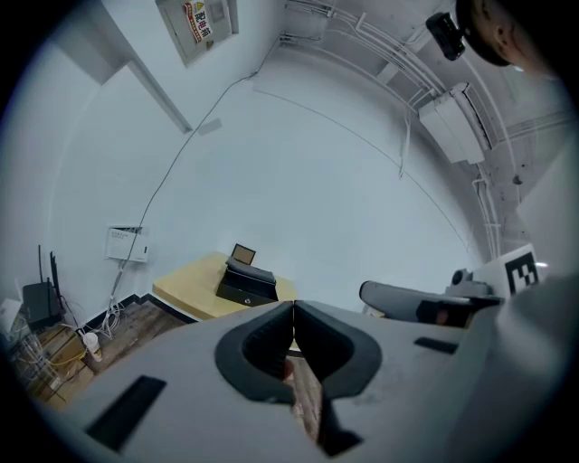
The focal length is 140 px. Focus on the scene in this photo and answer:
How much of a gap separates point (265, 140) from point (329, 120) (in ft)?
2.031

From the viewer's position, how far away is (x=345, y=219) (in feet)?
3.392

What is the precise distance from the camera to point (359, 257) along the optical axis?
106.8 centimetres

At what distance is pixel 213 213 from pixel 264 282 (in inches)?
24.49

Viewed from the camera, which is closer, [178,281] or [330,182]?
[178,281]

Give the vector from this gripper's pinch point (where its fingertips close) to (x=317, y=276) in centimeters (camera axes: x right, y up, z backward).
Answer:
(19.7, -29.7, -90.9)

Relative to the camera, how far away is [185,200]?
839 mm

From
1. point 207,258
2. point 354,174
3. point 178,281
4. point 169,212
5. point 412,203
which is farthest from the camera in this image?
point 412,203

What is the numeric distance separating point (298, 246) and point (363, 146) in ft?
3.543

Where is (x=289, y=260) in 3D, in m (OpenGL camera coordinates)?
(-0.005, -0.218, -0.982)

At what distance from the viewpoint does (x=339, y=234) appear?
103.2cm

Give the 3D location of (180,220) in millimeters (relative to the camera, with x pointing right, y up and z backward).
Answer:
(-807, 81, -839)

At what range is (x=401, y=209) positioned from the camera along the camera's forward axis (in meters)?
1.131

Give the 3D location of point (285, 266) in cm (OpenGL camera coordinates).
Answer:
(-3.8, -25.8, -97.8)

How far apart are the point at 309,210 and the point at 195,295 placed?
84.9 cm

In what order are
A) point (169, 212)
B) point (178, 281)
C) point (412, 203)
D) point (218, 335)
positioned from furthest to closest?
point (412, 203)
point (169, 212)
point (178, 281)
point (218, 335)

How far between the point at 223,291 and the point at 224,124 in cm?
119.2

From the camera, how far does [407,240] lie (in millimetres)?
1159

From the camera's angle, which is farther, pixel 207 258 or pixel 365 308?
pixel 365 308

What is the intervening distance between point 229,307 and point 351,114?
173.9cm

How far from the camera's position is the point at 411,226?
45.82 inches

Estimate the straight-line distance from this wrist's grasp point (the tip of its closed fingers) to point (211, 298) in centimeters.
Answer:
44.9

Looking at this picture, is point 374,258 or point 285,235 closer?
point 285,235

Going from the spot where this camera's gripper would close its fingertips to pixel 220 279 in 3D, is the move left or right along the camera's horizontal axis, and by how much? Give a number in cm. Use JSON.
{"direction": "left", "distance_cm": 32.7}

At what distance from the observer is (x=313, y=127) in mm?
976

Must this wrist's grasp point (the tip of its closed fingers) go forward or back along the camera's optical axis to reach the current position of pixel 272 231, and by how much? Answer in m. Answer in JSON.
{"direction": "forward", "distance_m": 0.845}

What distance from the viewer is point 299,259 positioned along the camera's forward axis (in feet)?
3.256
